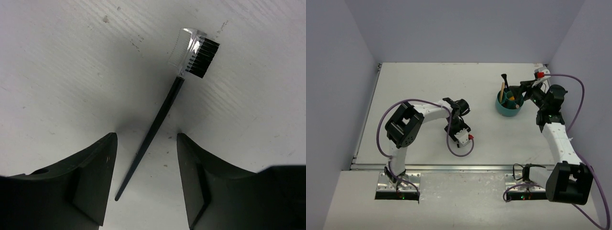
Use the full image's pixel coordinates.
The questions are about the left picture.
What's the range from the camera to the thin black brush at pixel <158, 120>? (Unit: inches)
5.5 inches
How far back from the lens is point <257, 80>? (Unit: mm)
120 millimeters
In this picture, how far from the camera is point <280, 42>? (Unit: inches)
4.2 inches
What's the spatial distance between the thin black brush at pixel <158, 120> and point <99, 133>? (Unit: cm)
5.0 centimeters
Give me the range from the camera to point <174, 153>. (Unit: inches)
6.2 inches
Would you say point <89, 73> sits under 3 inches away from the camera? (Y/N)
N
